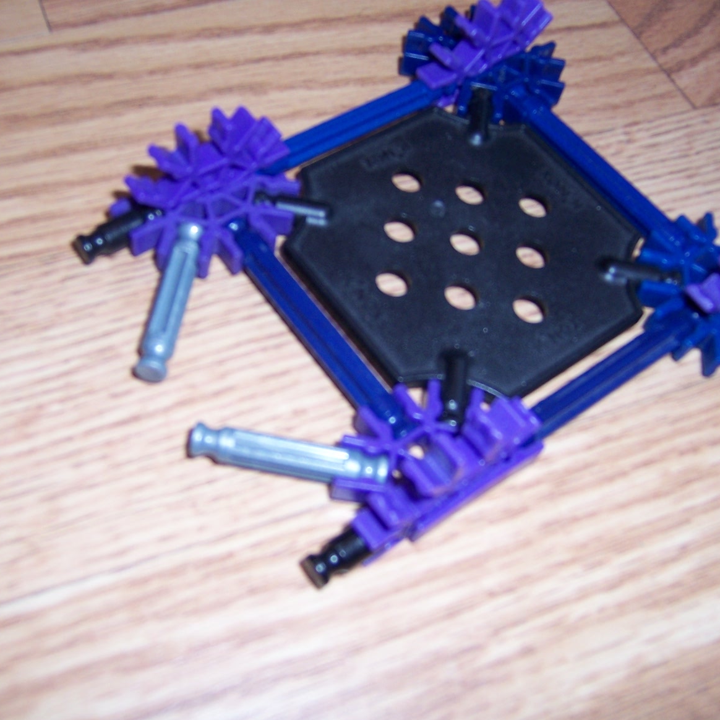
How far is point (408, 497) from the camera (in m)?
0.139
